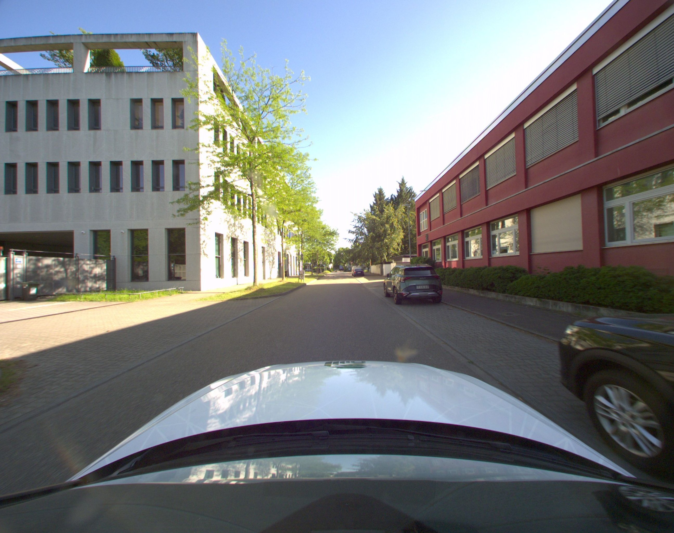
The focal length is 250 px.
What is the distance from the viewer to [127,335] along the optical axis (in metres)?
6.07

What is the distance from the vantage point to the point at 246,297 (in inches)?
529

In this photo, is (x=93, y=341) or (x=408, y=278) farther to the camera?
(x=408, y=278)

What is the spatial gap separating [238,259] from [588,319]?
25788mm

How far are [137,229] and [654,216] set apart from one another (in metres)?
27.0

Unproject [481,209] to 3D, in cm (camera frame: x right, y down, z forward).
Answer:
(786, -306, 1417)

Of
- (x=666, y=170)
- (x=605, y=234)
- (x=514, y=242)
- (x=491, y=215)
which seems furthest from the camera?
(x=491, y=215)

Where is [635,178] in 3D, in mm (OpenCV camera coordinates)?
(8294, -2415, 7119)

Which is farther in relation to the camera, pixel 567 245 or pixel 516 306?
pixel 567 245

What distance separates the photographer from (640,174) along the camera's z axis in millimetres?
6938

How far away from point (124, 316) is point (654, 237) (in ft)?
52.0

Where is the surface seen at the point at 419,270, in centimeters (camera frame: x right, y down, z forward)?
(308, 21, 1000)

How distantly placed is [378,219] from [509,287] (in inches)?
1191

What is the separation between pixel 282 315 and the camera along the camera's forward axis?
8297mm

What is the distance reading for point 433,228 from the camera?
2257cm

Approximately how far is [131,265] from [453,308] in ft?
70.8

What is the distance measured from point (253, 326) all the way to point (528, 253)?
1150cm

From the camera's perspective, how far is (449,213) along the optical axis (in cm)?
1913

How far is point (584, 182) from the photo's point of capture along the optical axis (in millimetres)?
8175

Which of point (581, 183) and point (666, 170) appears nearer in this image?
point (666, 170)

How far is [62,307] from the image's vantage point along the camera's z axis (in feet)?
34.6

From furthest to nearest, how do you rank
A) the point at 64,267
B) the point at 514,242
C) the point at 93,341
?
the point at 64,267
the point at 514,242
the point at 93,341

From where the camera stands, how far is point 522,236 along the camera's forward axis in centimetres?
1128
